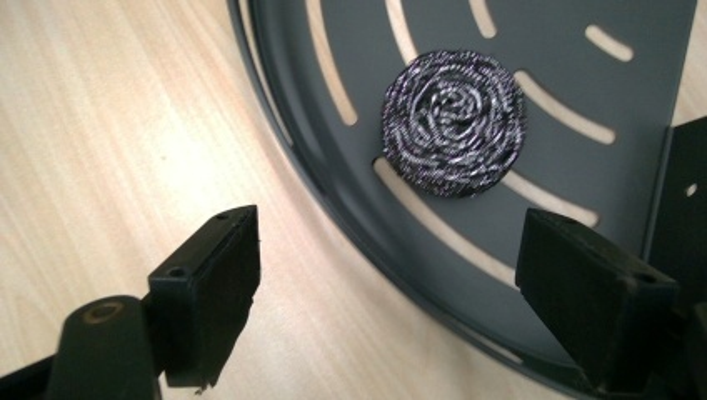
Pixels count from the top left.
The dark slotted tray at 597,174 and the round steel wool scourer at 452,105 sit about 8.7 cm from each other.
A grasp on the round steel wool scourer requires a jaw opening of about 5.6 cm.
